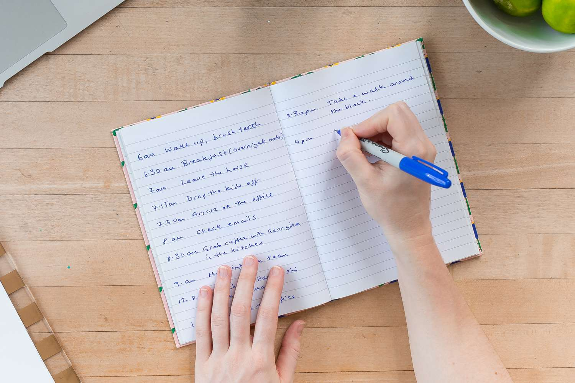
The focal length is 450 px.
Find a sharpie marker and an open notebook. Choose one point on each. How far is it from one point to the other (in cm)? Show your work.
Sharpie marker: at (408, 164), depth ≈ 36.1 cm
Open notebook: at (282, 186), depth ≈ 46.6 cm
Offset across the image ≈ 10.4 cm
Depth offset = 46.6 - 36.1 = 10.5 cm
Total distance = √(offset across the image² + depth offset²) = √(10.4² + 10.5²) = 14.8 cm
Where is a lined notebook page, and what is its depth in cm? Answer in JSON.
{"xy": [220, 203], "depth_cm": 46.7}
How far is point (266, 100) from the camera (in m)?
0.461
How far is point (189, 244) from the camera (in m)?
0.469
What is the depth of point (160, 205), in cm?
46.5
